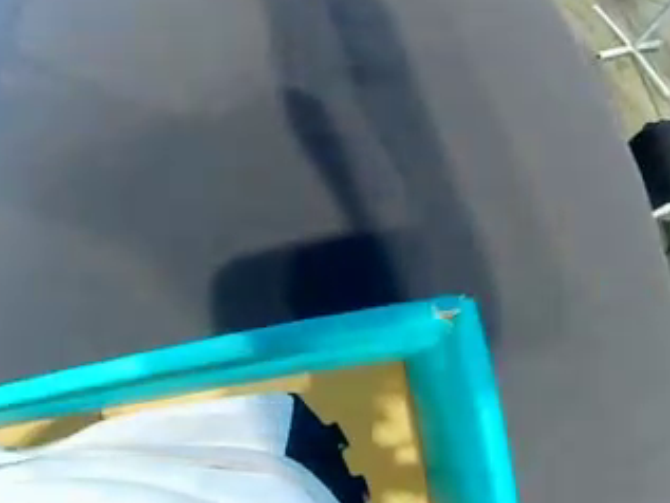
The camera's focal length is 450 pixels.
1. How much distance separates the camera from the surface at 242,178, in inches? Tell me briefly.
The range from the camera to the surface at 242,178 is 12.5 in.
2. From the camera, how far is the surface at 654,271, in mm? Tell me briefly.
From where the picture was taken, the surface at 654,271 is about 298 mm away.
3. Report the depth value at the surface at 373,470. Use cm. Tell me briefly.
The depth of the surface at 373,470 is 25.2 cm.
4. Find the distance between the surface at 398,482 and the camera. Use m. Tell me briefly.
The surface at 398,482 is at a depth of 0.249 m.
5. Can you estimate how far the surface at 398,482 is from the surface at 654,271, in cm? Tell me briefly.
The straight-line distance between the surface at 654,271 and the surface at 398,482 is 26.5 cm.
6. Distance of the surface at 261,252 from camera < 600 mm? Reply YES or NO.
YES.
